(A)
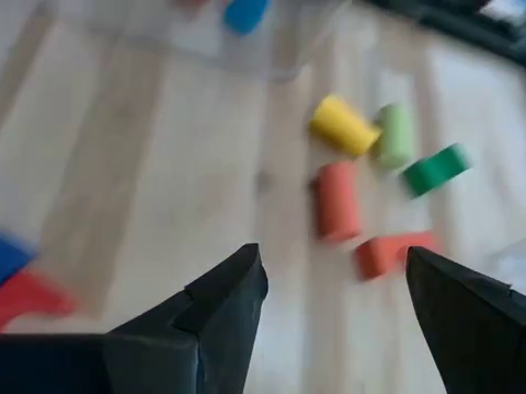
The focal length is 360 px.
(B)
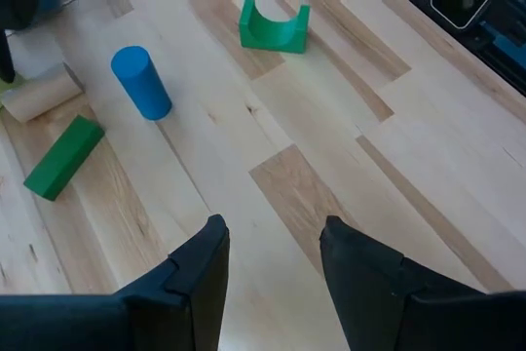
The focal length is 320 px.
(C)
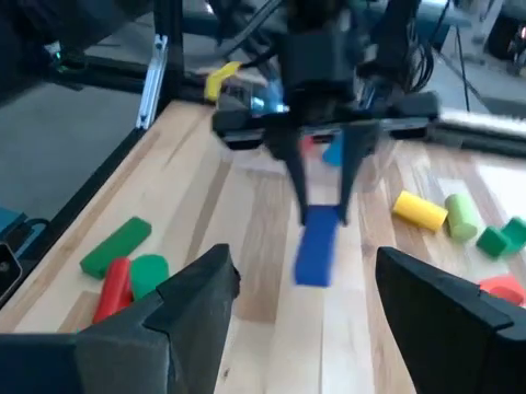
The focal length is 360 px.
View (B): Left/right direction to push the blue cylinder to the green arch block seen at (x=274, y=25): right.
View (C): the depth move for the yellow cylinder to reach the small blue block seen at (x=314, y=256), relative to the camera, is closer
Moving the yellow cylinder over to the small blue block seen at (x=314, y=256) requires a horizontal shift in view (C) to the left.
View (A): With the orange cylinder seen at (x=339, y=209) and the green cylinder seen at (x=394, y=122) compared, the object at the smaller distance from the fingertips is the orange cylinder.
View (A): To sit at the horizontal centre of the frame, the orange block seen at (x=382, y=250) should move left.
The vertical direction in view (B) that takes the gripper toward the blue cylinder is up.
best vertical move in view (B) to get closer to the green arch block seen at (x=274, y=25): up
